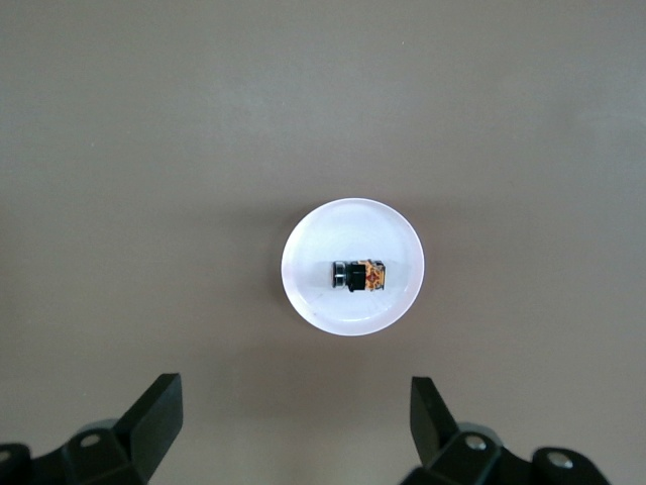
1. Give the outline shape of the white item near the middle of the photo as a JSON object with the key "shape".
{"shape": "round"}
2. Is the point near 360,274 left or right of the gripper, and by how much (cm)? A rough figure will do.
Right by 6 centimetres.
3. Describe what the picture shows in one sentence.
A small black object with an orange patterned part lies on a round white plate on a plain grey-brown surface, with two black gripper fingers at the bottom edge.
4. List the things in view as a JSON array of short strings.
["white plate", "small black and orange object", "two black gripper fingers"]
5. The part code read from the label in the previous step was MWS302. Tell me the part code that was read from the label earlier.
MWS302
